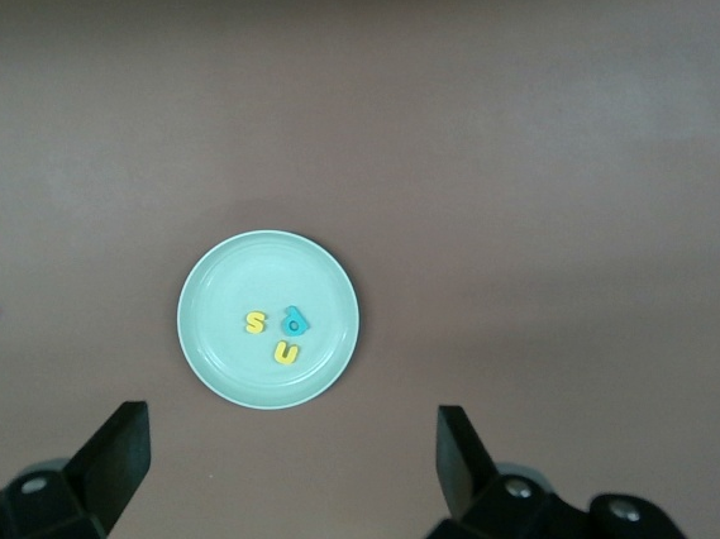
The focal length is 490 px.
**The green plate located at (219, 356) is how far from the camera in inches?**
22

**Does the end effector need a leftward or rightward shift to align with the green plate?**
left

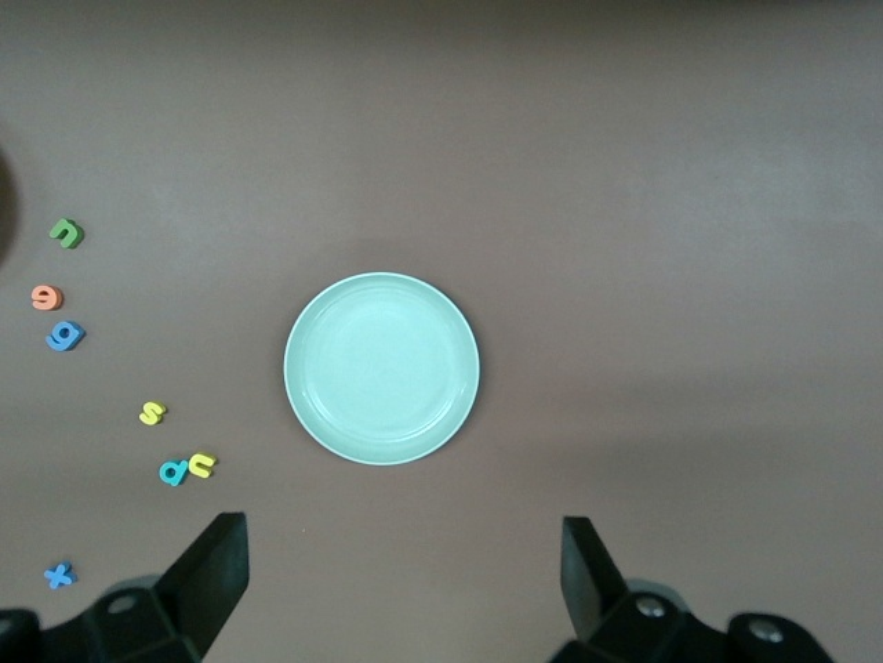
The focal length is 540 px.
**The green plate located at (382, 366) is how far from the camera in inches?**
22

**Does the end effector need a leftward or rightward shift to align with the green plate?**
left

